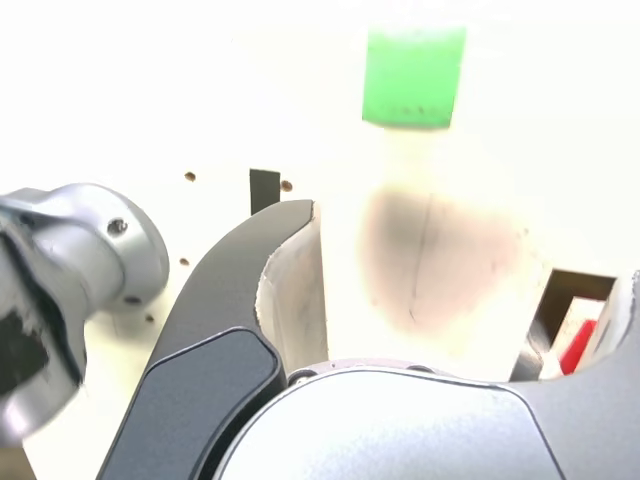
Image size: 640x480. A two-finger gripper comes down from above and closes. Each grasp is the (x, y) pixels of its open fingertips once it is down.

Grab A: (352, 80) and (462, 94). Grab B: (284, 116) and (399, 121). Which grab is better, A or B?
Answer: A

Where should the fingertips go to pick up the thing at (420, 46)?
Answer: [[346, 71], [473, 75]]

